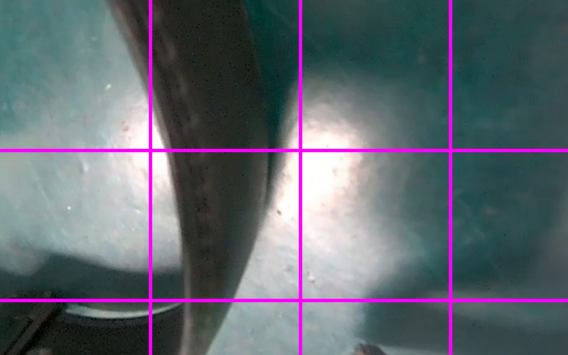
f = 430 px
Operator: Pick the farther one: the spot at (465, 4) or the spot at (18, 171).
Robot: the spot at (18, 171)
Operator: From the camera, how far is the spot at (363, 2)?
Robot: around 3 inches
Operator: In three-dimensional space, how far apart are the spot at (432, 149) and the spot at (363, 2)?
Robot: around 1 inch
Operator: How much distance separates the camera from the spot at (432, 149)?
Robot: around 3 inches
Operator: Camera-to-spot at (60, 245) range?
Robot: around 5 inches
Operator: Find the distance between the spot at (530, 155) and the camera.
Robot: around 3 inches
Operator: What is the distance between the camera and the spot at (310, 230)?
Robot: around 4 inches
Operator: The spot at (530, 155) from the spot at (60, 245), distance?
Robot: around 5 inches
